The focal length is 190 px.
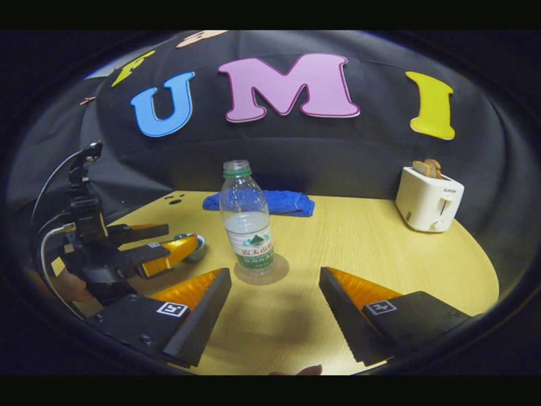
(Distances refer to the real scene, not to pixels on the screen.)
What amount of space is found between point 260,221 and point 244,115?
1.402 ft

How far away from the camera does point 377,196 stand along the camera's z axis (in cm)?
54.2

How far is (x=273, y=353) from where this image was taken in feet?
0.474

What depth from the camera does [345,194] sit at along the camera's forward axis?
0.579 metres

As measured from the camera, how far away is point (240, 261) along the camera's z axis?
0.257 metres

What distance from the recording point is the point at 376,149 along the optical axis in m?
0.460

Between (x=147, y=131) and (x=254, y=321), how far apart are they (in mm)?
819

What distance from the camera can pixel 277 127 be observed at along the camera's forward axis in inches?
19.91

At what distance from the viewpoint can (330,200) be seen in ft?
1.848

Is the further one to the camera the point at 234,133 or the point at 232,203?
the point at 234,133

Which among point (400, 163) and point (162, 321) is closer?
point (162, 321)

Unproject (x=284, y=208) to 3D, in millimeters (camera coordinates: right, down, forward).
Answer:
(36, 16, 483)

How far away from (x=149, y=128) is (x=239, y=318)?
0.798 m

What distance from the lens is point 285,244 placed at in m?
0.366

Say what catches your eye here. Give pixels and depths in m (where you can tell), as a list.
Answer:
- white toaster [427,199]: 0.314 m
- water bottle [247,223]
- round coaster [276,273]: 0.285 m

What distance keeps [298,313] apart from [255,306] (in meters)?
0.061

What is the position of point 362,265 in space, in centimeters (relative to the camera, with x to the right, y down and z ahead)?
(16.4, 12.2, 28.4)

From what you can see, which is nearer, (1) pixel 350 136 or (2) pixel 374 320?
(2) pixel 374 320
